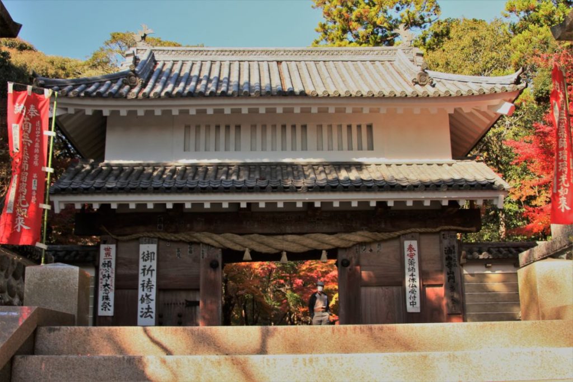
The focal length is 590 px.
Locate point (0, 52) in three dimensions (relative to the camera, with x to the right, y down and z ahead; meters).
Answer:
(-11.15, -5.41, 23.08)

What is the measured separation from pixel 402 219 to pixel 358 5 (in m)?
26.2

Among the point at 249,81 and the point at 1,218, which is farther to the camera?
the point at 249,81

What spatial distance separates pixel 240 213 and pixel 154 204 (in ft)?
5.87

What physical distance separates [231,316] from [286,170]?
1846 centimetres

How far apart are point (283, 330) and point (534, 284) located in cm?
423

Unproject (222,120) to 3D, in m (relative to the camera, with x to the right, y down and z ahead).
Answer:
(-1.44, -1.59, 13.33)

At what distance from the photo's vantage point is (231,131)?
13344 mm

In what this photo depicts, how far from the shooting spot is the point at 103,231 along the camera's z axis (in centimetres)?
1243

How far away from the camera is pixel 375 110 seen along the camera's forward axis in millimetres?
13086

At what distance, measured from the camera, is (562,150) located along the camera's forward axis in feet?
30.3

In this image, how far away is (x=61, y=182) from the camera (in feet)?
38.0

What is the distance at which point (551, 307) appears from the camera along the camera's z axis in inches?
352

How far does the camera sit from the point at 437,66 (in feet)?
102

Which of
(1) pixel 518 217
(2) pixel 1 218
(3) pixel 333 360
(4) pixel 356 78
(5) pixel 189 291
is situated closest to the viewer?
(3) pixel 333 360

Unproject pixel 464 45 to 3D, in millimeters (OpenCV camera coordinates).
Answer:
(9117, -7443, 30312)

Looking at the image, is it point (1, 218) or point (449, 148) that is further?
point (449, 148)

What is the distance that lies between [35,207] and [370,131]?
7.41 metres

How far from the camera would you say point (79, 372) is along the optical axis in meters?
7.02

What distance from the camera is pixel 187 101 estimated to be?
12.4 meters

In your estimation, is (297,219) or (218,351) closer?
(218,351)

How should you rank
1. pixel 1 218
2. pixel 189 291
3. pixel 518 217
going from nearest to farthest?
pixel 1 218, pixel 189 291, pixel 518 217

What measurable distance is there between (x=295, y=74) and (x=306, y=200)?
4.72 metres
